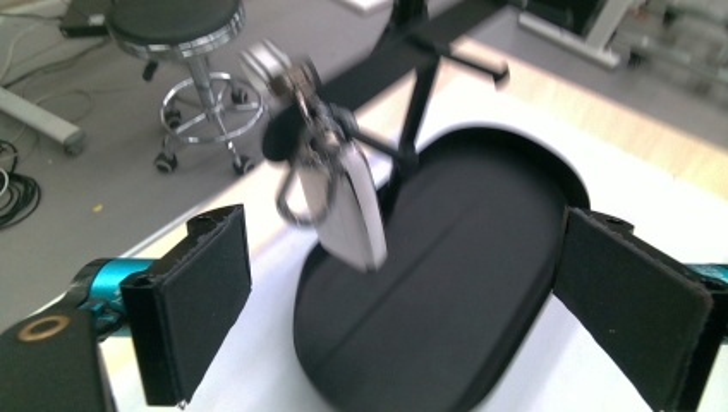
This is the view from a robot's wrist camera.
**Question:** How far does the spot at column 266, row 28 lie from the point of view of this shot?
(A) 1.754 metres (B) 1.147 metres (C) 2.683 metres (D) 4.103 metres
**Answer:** (A)

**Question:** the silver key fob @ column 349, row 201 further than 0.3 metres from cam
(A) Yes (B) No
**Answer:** (B)

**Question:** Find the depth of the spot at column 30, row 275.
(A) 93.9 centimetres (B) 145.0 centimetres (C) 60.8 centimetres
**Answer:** (A)

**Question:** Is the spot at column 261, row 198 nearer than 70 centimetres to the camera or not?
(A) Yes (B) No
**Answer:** (A)

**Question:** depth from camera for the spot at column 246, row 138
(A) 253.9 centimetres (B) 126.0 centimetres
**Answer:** (B)

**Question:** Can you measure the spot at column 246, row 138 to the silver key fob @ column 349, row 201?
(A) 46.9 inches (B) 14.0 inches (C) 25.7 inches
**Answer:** (A)

